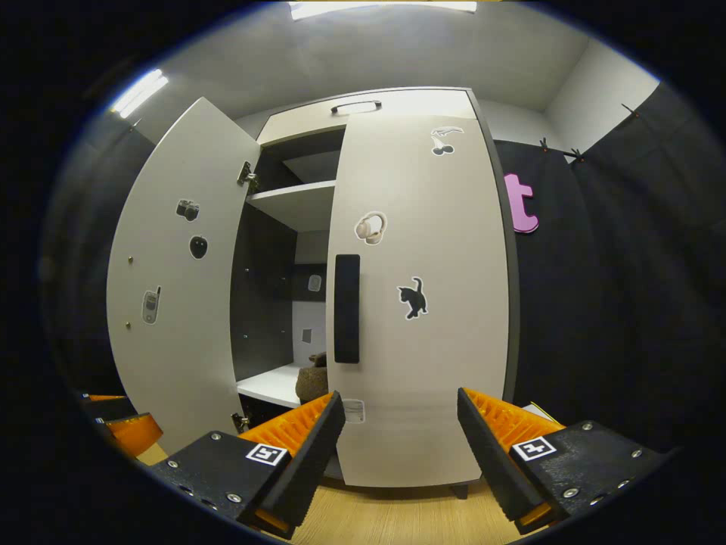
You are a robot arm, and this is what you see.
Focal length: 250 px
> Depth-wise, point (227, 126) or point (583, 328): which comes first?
point (227, 126)
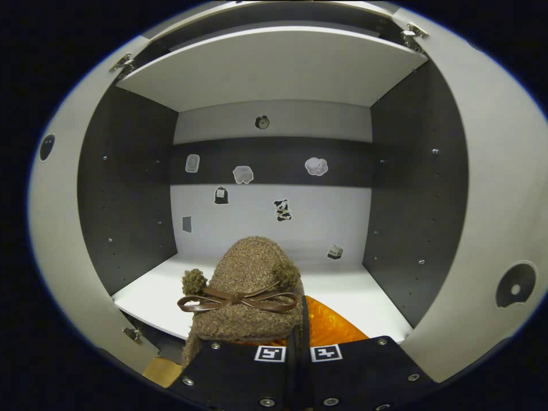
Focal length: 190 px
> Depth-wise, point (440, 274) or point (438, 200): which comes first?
point (440, 274)
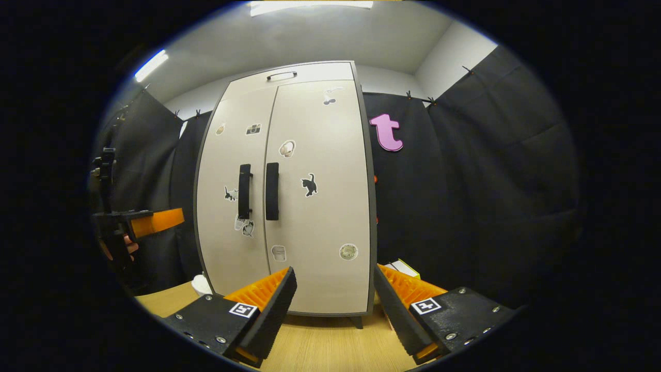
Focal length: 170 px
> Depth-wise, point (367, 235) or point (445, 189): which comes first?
point (367, 235)
